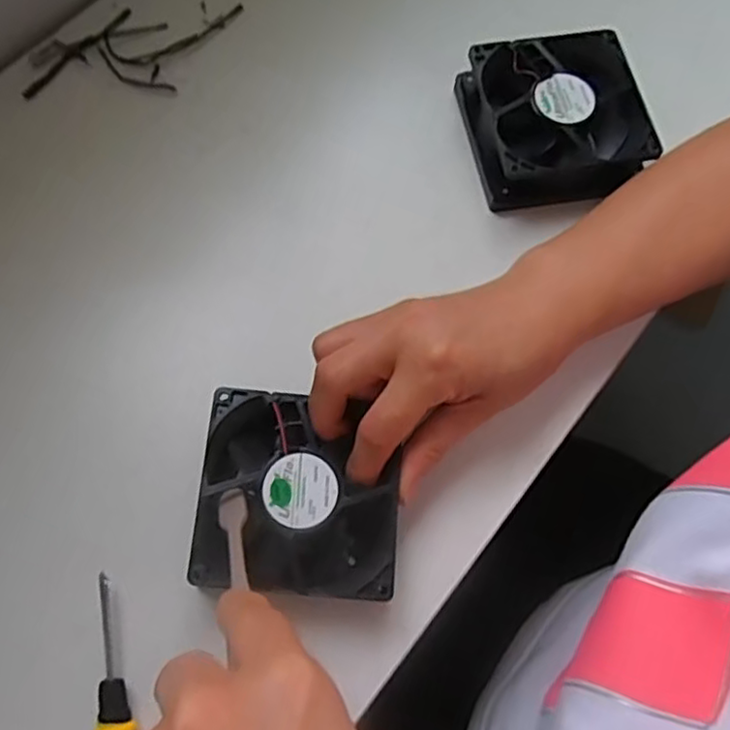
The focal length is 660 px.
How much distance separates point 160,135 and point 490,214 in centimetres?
20.7

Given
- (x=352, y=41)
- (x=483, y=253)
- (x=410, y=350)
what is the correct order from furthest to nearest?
(x=352, y=41) > (x=483, y=253) > (x=410, y=350)

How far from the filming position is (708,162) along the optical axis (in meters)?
0.36

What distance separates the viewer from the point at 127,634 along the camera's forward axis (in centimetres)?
30.8

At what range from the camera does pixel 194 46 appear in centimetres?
41.7

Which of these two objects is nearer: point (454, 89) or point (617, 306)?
point (617, 306)

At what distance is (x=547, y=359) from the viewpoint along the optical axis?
319mm

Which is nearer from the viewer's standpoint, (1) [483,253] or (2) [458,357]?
(2) [458,357]

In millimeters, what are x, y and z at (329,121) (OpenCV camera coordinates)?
(-23, -154, 416)

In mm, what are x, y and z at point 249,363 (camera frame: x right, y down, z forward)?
(-73, -1, 411)

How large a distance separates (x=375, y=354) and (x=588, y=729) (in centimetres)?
17.5

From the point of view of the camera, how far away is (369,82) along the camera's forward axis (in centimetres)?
43.1

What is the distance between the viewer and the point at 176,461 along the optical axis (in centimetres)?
40.4

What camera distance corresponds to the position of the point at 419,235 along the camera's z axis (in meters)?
0.40

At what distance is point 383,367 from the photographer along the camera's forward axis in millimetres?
303

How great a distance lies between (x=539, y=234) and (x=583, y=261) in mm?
72

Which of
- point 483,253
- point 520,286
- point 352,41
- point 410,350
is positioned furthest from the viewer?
point 352,41

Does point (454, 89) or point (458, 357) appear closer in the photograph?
point (458, 357)

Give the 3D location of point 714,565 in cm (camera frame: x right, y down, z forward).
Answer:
(14.2, 8.2, 27.4)

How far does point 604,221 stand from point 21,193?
34.0 centimetres

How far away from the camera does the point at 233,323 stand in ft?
1.34

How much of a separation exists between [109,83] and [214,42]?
0.235ft

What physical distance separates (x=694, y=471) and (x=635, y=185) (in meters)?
0.15
